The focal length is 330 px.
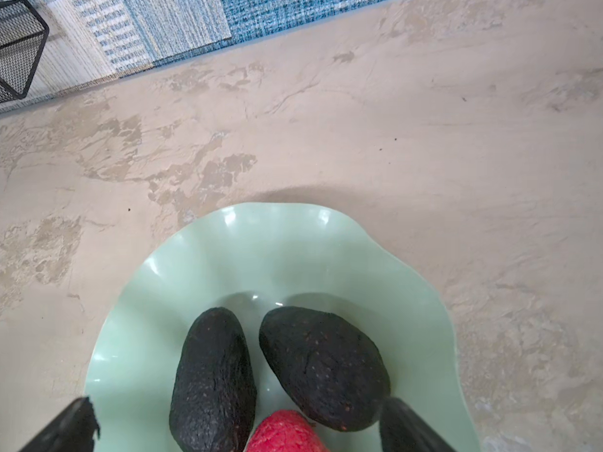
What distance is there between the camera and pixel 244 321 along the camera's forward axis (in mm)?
258

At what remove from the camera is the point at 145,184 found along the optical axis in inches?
14.06

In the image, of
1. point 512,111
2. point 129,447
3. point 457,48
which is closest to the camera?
point 129,447

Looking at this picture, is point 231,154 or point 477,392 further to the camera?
point 231,154

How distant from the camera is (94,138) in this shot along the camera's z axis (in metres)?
0.415

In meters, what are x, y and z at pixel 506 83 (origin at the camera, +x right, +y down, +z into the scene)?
(0.176, -0.118, 0.337)

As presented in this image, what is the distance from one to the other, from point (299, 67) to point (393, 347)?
1.031 ft

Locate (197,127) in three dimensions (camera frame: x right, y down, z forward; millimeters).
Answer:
(-128, -112, 385)

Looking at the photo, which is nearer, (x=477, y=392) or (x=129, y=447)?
(x=129, y=447)

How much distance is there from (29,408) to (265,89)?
1.293 feet

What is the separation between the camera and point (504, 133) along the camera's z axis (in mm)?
312

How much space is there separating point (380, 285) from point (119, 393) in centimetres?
18.7

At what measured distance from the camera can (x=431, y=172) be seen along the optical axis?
1.003 feet

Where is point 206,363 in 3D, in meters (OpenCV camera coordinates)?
(-0.062, 0.084, 0.203)

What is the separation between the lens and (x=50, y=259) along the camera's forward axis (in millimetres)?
330

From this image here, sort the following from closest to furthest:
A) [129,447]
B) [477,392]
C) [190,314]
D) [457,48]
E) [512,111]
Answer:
[129,447] → [477,392] → [190,314] → [512,111] → [457,48]

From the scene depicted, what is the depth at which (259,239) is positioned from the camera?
0.245 m

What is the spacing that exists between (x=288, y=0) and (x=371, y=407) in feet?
1.492

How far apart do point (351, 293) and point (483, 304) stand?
0.303 ft

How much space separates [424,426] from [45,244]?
0.421 metres

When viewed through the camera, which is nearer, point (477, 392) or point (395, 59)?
point (477, 392)

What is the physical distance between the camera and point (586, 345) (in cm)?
23.4

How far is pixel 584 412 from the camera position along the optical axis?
0.717 feet
